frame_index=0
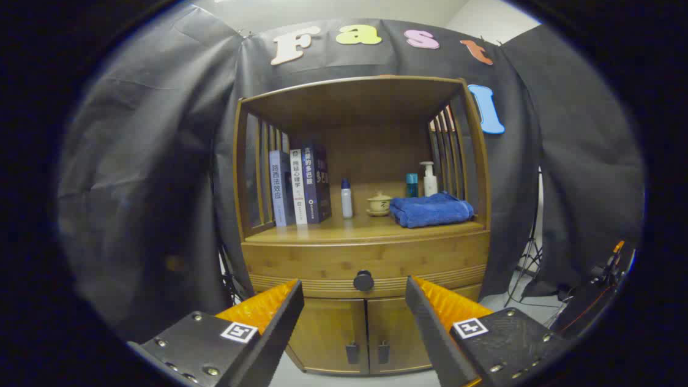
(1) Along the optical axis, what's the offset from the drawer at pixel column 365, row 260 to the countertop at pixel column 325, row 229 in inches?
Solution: 4.4 inches.
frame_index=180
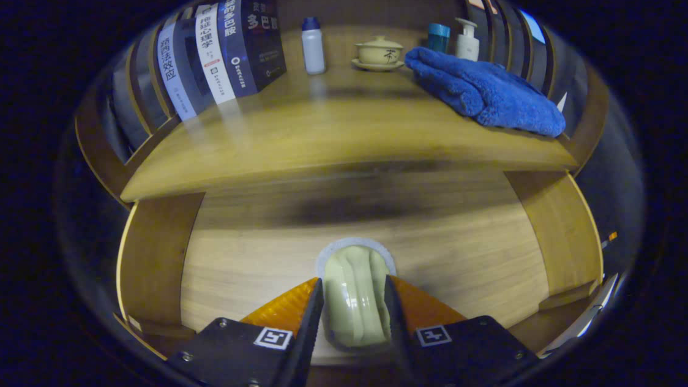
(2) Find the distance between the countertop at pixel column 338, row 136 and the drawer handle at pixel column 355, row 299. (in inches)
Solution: 5.1 inches.
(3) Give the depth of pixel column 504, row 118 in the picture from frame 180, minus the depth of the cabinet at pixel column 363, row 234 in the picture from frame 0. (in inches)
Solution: -11.3 inches.
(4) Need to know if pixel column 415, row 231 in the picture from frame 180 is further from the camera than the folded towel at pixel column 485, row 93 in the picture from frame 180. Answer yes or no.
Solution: Yes.
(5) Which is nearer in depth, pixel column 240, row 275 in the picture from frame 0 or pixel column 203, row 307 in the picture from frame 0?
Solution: Pixel column 203, row 307 in the picture from frame 0.
